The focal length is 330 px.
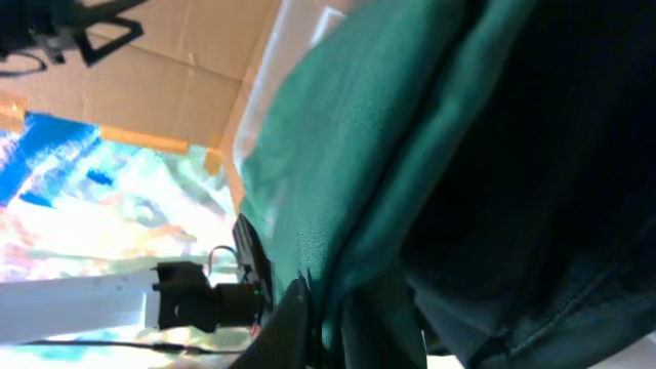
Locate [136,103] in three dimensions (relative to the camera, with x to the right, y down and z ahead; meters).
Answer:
(-0.463, -0.197, 0.812)

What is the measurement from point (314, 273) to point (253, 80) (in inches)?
30.80

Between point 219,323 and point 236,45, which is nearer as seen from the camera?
point 219,323

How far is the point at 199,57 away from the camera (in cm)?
80.2

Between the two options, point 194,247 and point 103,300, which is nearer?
point 103,300

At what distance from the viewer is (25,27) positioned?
284mm

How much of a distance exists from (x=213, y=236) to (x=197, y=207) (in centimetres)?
13.3

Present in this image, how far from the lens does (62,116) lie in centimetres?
77.3

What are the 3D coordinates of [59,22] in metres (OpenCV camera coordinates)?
(-0.223, -0.136, 0.277)

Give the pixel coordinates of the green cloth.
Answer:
(349, 154)

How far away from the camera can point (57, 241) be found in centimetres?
94.2

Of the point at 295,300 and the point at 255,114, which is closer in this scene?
the point at 295,300

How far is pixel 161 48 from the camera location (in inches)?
30.09

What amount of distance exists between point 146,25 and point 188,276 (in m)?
0.585

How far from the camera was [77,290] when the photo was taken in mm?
376

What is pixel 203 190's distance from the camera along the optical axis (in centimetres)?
102.1

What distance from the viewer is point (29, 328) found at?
342mm

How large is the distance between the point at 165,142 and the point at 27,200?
37.7cm
